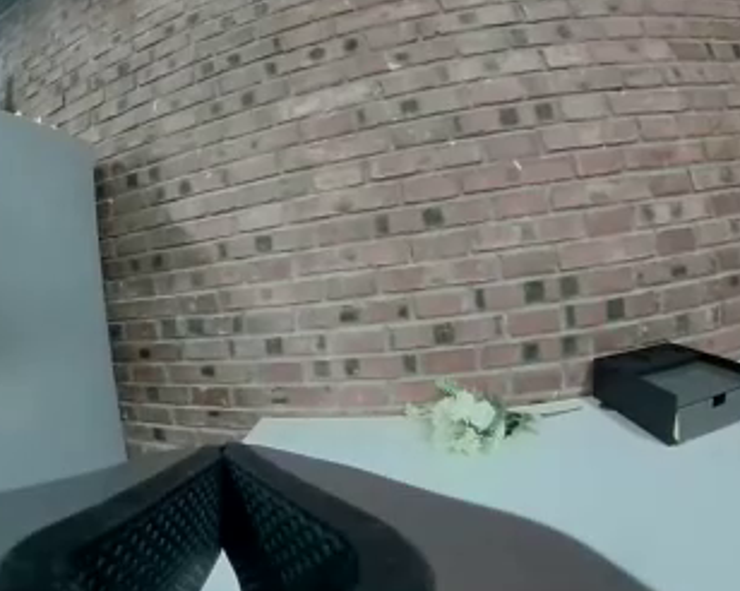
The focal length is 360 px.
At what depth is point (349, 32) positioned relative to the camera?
28.70 inches

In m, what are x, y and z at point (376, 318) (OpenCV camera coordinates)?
(0.013, 0.048, 0.787)

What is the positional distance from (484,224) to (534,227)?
10.4cm

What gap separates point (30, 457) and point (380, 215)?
88.1 cm

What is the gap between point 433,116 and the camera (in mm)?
745

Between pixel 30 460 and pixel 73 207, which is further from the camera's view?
pixel 73 207

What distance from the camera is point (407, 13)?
721 mm

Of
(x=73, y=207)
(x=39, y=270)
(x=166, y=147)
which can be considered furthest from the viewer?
(x=166, y=147)

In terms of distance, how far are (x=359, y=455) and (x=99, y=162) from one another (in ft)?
3.259

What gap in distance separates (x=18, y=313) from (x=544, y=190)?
1.088 metres

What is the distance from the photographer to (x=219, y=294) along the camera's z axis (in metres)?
0.795

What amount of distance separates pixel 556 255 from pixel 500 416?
0.346m

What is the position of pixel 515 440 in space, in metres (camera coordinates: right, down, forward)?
(0.262, 0.248, 0.646)

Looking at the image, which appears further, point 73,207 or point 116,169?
point 116,169

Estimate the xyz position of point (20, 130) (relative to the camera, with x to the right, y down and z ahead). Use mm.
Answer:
(-703, -355, 471)

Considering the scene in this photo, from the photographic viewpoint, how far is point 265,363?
31.74 inches

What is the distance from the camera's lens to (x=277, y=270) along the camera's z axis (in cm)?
78.6

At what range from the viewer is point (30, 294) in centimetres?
50.6

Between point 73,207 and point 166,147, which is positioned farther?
point 166,147

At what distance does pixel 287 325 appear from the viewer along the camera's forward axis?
31.35 inches

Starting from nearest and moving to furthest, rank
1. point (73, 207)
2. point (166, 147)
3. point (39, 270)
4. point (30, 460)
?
point (30, 460)
point (39, 270)
point (73, 207)
point (166, 147)

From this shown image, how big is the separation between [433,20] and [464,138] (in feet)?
0.926

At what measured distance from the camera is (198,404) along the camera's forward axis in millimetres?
824
